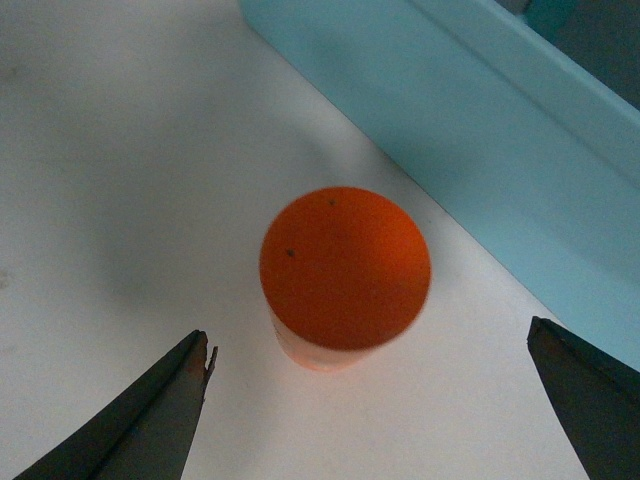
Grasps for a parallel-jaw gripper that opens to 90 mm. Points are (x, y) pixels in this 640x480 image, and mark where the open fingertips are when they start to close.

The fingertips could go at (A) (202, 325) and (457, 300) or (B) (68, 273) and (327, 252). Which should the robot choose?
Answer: A

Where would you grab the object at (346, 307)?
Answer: [[240, 249], [428, 337]]

